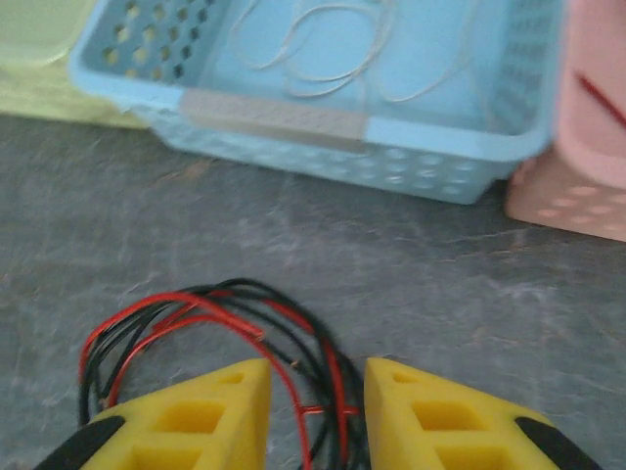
[request] Is there more horizontal room between the yellow basket at pixel (40,31) and the right edge of the photo than between it and the left edge? Answer in JSON.
[reply] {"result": "yes"}
[request] To centre the pink basket at pixel (570,188) in the photo, should the camera be panned left or right? Answer in JSON.
[reply] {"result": "right"}
